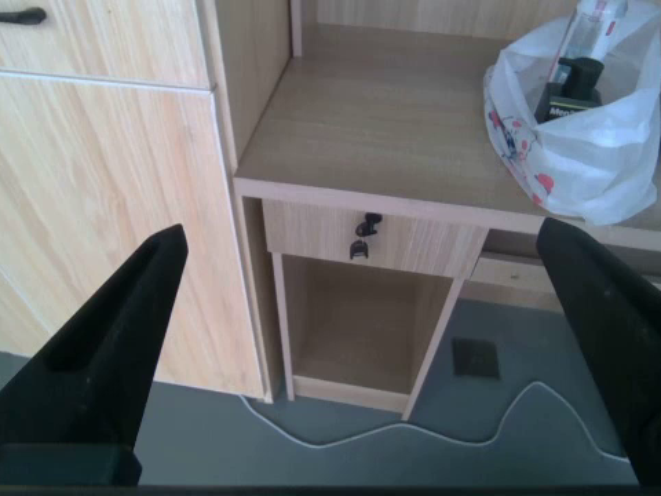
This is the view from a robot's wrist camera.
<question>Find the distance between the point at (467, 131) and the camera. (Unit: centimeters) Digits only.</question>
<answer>58.5</answer>
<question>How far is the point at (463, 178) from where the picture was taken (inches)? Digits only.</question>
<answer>20.8</answer>
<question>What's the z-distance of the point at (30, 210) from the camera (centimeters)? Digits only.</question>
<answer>58.8</answer>
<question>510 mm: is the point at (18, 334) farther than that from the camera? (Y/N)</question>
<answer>Y.</answer>
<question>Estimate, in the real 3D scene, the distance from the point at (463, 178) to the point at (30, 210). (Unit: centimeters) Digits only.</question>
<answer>55.7</answer>
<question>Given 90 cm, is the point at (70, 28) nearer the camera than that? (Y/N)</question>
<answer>Y.</answer>
